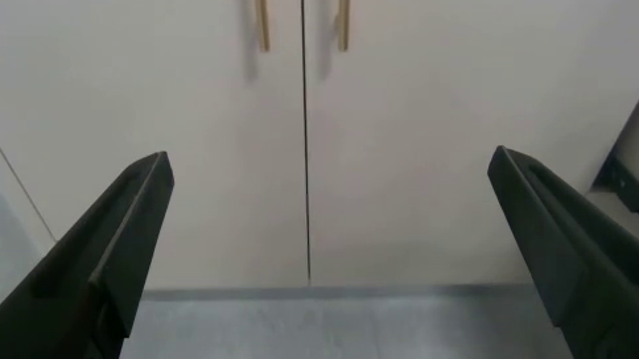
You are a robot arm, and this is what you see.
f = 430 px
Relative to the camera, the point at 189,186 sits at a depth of 536 millimetres.
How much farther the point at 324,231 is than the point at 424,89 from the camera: 140 millimetres.
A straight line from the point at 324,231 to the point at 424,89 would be 246 millimetres long.
